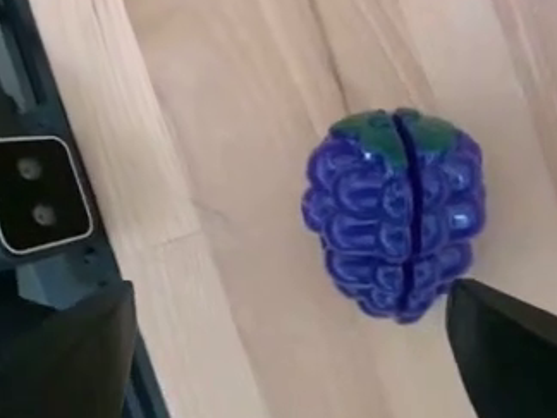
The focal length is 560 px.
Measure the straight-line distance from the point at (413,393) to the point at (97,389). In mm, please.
134 mm
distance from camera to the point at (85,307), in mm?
89 mm
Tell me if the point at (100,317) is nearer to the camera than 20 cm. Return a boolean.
true
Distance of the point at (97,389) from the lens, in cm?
8.3 cm
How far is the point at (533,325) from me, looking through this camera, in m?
0.085 m
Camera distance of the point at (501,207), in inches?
6.8 in
